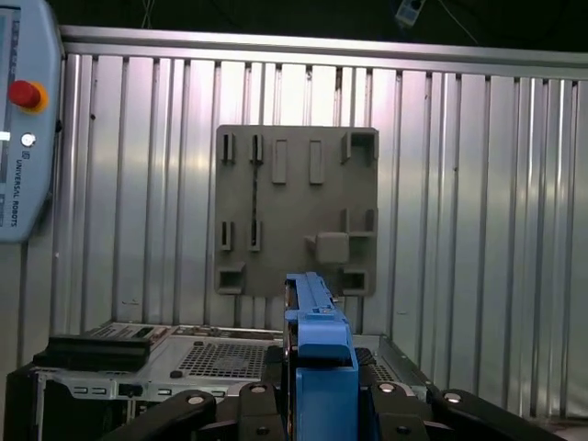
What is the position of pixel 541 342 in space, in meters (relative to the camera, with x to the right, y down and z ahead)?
(0.335, 0.158, 0.483)

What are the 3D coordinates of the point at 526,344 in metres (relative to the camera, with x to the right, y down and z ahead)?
(0.315, 0.161, 0.483)

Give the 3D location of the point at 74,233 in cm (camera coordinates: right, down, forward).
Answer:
(-28.3, 1.2, 47.1)

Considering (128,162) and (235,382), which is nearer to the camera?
(235,382)

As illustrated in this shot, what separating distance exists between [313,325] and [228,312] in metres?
0.362

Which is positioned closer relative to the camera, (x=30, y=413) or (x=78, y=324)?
(x=30, y=413)

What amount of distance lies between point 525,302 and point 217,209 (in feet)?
1.403

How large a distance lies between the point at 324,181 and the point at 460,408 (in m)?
0.378

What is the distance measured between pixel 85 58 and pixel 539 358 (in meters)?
0.720

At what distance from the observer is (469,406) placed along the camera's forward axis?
0.106 m

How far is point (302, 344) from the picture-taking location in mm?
127

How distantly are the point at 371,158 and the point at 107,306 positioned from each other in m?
0.393

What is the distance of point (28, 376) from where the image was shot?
0.971ft

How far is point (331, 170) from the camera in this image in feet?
1.536

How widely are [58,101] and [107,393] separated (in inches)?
13.82

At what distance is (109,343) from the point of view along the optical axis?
33.3 cm

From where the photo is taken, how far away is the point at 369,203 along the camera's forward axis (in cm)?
47.1

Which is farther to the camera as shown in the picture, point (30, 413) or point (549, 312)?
point (549, 312)

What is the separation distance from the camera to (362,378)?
5.09 inches

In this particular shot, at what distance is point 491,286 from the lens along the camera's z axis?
48.3 centimetres

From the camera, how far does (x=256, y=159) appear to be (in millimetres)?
450
